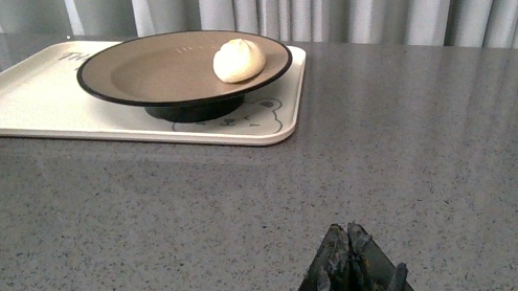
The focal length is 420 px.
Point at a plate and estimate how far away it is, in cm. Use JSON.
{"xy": [162, 73], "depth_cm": 50.3}
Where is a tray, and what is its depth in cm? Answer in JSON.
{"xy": [37, 99], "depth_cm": 48.6}
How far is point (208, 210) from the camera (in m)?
0.32
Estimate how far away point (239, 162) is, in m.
0.38
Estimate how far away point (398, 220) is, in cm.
31.3
